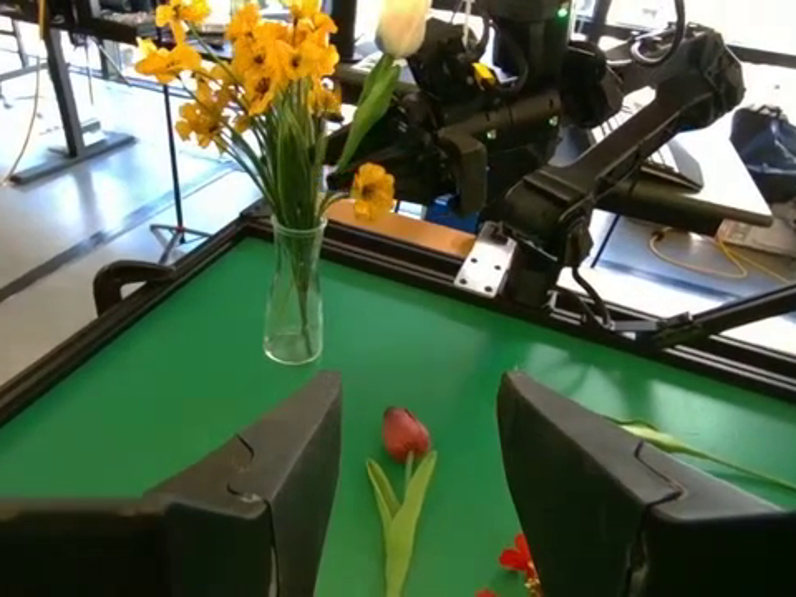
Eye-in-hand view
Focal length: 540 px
the white tulip vert. offset from the gripper's centerline, wrist cam (millimetres; count up as positive) ... 104
the white tulip forward offset from the gripper tips along the gripper's pointing direction (millimetres) ... 288
